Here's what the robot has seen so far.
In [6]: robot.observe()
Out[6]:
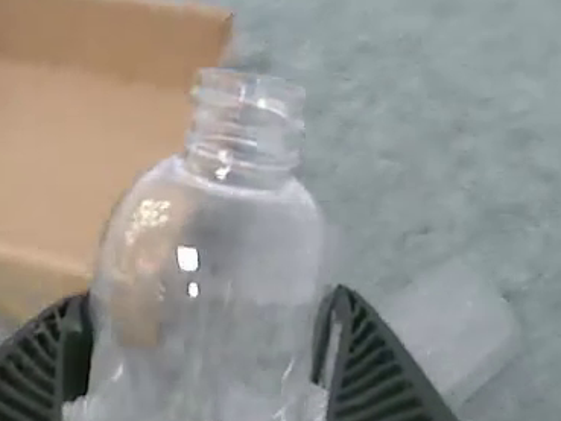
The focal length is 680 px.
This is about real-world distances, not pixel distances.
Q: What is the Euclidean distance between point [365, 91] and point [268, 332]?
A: 0.267 m
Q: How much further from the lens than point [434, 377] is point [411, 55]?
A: 0.121 m
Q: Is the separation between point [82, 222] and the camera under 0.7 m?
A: Yes
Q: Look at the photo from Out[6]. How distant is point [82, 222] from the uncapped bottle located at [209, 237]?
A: 0.199 m
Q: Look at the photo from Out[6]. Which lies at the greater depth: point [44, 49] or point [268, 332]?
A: Point [44, 49]
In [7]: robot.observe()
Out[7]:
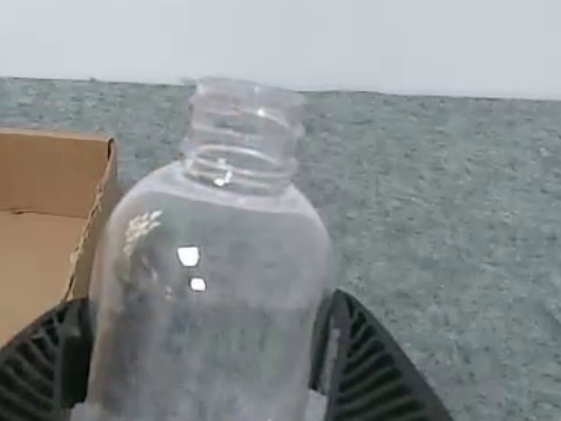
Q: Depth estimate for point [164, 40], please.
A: 0.476 m
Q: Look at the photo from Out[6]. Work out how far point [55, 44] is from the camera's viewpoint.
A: 0.359 m
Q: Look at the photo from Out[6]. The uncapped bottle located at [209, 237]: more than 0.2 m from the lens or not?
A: No
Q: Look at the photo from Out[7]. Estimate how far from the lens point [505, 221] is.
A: 0.404 m
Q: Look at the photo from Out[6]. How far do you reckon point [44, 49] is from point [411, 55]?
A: 0.207 m
